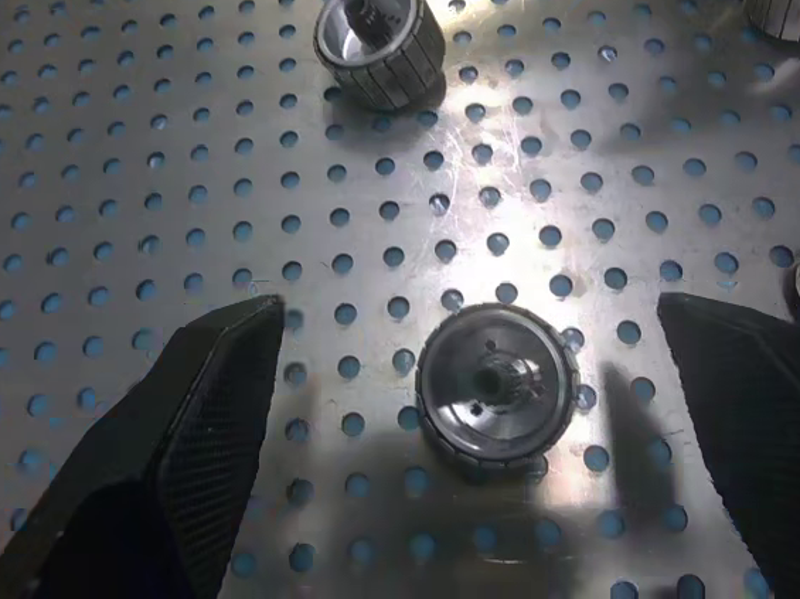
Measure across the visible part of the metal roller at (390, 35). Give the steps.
Physical size ≈ 3.4 cm
Edge pixels: (330, 70), (431, 12)
Size in pixels = √((431 − 330)² + (70 − 12)²) = 116 px
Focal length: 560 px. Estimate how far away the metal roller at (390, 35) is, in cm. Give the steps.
Distance = focal length × physical size / size in pixels = 560 × 3.4 / 116 = 16.4 cm
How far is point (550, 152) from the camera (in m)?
0.165
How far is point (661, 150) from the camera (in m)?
0.160
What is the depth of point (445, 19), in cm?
18.9
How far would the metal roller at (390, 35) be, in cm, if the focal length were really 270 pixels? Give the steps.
Distance = focal length × physical size / size in pixels = 270 × 3.4 / 116 = 7.9 cm
